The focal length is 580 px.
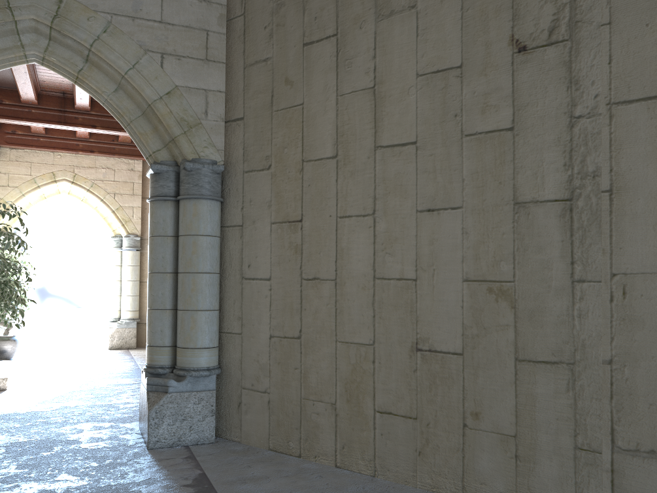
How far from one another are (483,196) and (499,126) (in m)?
0.32

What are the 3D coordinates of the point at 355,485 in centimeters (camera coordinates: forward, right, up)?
(280, 13, -118)

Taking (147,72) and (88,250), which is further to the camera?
(88,250)

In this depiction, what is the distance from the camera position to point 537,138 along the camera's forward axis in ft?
8.29

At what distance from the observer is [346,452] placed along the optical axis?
3048 millimetres

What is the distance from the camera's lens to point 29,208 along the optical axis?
28.2 ft

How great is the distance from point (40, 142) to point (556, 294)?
8094 mm

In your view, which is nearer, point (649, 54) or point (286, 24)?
point (649, 54)

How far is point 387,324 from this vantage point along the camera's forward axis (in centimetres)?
294

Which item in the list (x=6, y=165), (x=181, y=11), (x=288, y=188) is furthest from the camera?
(x=6, y=165)

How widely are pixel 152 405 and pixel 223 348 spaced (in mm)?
549

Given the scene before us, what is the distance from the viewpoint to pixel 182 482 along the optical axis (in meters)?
2.83

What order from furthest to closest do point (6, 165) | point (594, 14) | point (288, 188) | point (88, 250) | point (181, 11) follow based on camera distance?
point (88, 250) → point (6, 165) → point (181, 11) → point (288, 188) → point (594, 14)

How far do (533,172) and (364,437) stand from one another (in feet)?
5.13

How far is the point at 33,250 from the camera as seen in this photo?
33.2 feet

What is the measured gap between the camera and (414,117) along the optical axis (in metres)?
2.92

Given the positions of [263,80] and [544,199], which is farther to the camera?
[263,80]

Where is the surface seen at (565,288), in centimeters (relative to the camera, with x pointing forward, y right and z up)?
(241, 99, -18)

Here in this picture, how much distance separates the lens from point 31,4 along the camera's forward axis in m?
3.34

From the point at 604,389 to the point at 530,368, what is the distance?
0.99 ft

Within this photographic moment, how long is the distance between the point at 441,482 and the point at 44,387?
14.0ft

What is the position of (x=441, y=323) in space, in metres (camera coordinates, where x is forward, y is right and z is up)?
(2.75, 0.54, -0.37)

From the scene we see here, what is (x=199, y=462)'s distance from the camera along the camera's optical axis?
3.15 metres
